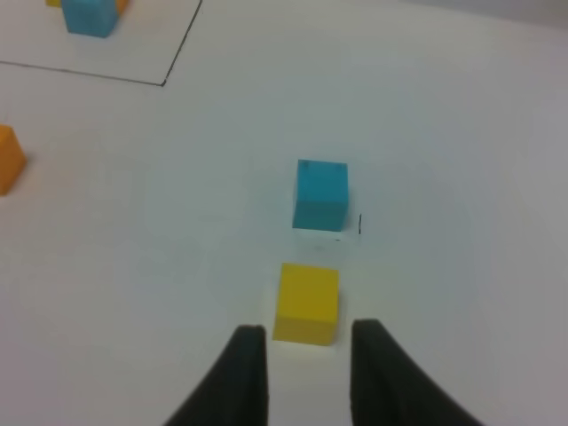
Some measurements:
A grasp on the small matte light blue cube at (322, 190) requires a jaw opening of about 4.1 cm.
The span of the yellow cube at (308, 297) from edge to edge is 4.0 cm.
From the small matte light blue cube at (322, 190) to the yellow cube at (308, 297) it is 9.4 cm.
